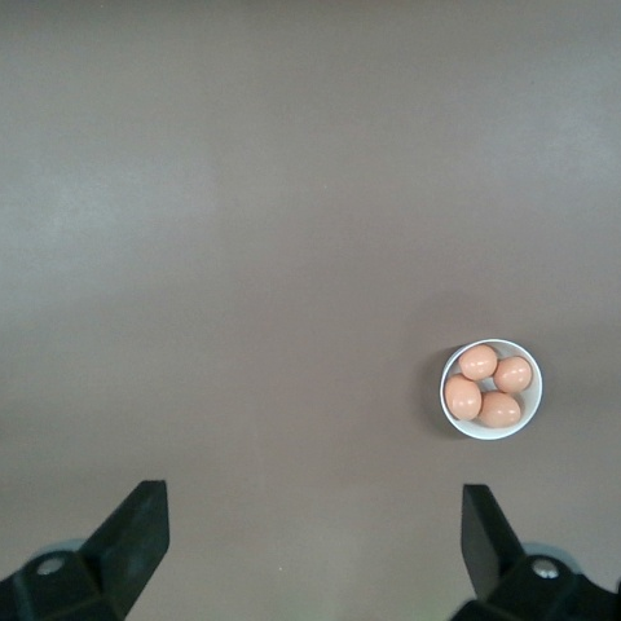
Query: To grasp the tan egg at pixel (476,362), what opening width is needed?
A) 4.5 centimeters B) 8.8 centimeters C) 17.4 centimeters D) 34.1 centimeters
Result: A) 4.5 centimeters
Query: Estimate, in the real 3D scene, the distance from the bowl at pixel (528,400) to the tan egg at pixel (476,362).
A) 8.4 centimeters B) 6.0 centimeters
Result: A) 8.4 centimeters
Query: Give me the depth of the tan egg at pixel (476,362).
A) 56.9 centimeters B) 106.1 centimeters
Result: A) 56.9 centimeters
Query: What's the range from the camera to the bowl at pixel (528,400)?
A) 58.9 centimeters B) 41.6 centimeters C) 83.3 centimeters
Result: A) 58.9 centimeters
